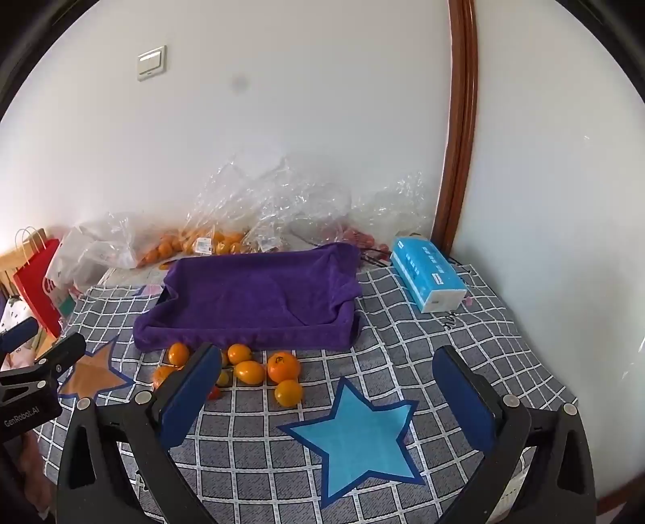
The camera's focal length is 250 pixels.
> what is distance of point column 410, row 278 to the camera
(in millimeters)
437
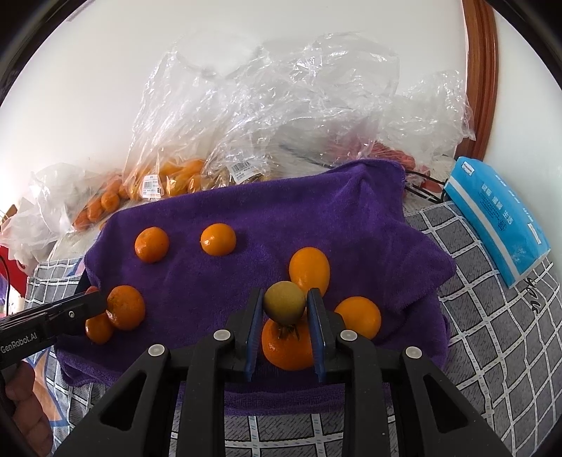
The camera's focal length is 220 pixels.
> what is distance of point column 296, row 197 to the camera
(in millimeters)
233
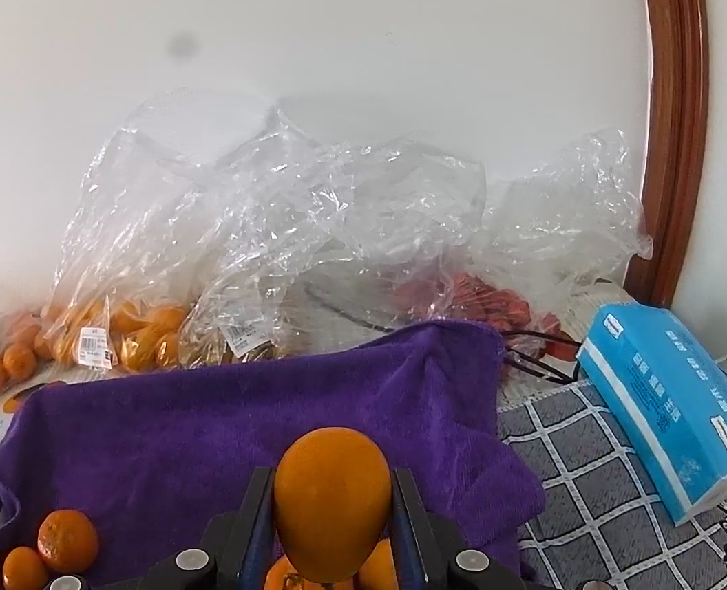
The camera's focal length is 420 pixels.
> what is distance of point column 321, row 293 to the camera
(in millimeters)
319
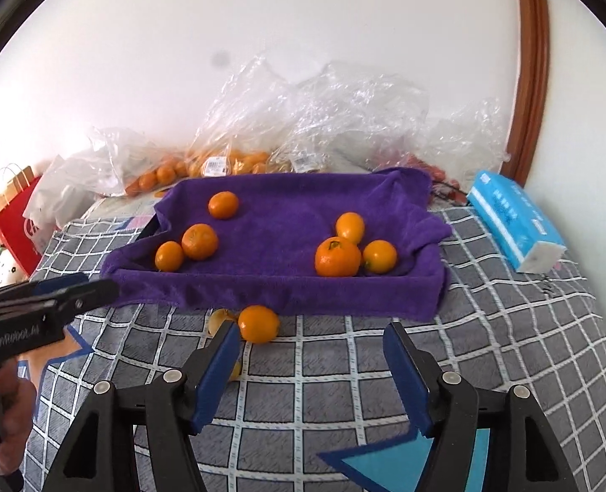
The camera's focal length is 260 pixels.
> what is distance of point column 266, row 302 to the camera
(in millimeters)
218
